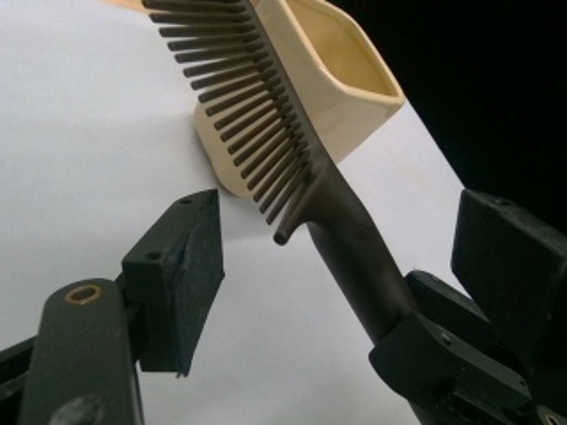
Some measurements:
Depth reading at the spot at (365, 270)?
The spot at (365, 270) is at a depth of 10.8 centimeters.

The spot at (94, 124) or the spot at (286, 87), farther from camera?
Comparing the spot at (286, 87) and the spot at (94, 124), the more distant object is the spot at (94, 124).

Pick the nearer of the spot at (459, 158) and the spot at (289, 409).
Depth-wise, of the spot at (459, 158) and the spot at (289, 409), the nearer is the spot at (289, 409).

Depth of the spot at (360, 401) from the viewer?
Along the camera's viewing axis, the spot at (360, 401) is 23.8 centimeters out.

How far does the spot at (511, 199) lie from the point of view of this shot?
The spot at (511, 199) appears at a camera distance of 107.6 centimeters.

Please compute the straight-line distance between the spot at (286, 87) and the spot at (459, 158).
The direct distance between the spot at (286, 87) and the spot at (459, 158) works out to 122.5 centimeters.

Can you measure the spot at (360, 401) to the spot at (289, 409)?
The distance from the spot at (360, 401) to the spot at (289, 409) is 5.5 centimeters.

